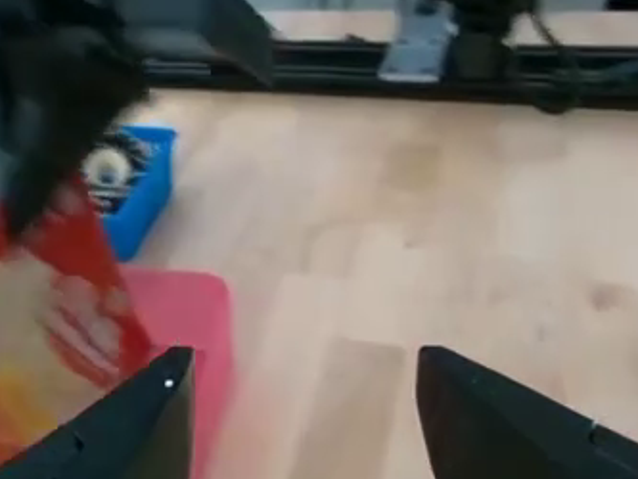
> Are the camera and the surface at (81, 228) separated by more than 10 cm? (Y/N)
Y.
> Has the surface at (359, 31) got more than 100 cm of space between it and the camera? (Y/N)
N.
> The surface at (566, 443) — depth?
About 7.3 cm.
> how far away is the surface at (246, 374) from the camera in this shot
About 39.5 cm.
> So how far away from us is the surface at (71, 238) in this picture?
About 26.4 cm.
